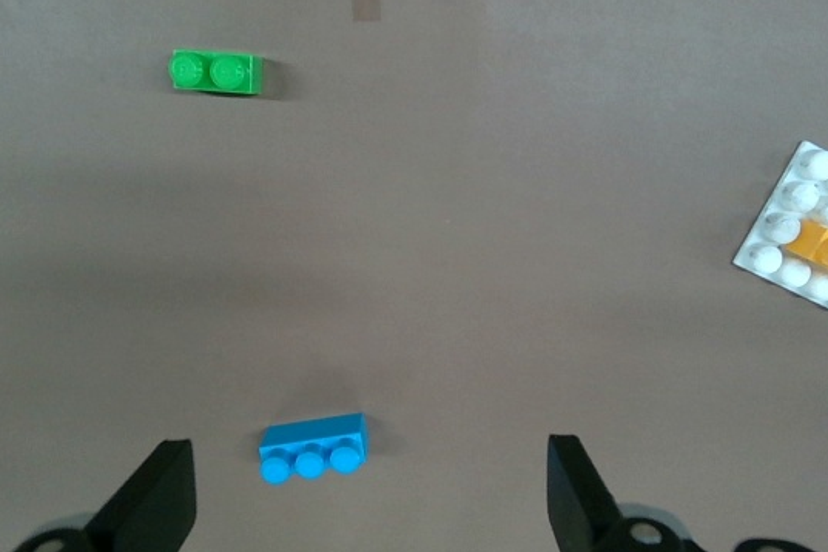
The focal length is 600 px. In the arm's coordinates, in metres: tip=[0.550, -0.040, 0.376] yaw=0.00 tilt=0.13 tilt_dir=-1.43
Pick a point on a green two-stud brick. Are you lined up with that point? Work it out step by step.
Green two-stud brick: at (230, 73)
Going straight down, the gripper lands at: (392, 201)
Error right in the picture ≈ -0.123 m
Error up in the picture ≈ 0.113 m
Picture right, in the arm's axes = (cos(yaw), sin(yaw)) = (cos(0.00), sin(0.00)) = (1.000, 0.000)
Picture up, in the arm's axes = (-sin(yaw), cos(yaw)) = (0.000, 1.000)
Move = error right × picture right + error up × picture up = -0.123 × (1.000, 0.000) + 0.113 × (0.000, 1.000) = (-0.123, 0.113) m
Target = tip + move = (0.550, -0.040) + (-0.123, 0.113) = (0.427, 0.073) m
Distance to move = √((-0.123)² + 0.113²) = 0.167 m
Lined up (within 0.02 m)? 0.167 ≥ 0.02, so no
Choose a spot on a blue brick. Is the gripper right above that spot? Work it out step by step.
Blue brick: at (316, 446)
Going straight down, the gripper lands at: (392, 201)
Error right in the picture ≈ -0.074 m
Error up in the picture ≈ -0.219 m
Picture right, in the arm's axes = (cos(yaw), sin(yaw)) = (cos(0.00), sin(0.00)) = (1.000, 0.000)
Picture up, in the arm's axes = (-sin(yaw), cos(yaw)) = (0.000, 1.000)
Move = error right × picture right + error up × picture up = -0.074 × (1.000, 0.000) + (-0.219) × (0.000, 1.000) = (-0.074, -0.219) m
Target = tip + move = (0.550, -0.040) + (-0.074, -0.219) = (0.476, -0.259) m
Distance to move = √((-0.074)² + (-0.219)²) = 0.231 m
Lined up (within 0.02 m)? 0.231 ≥ 0.02, so no
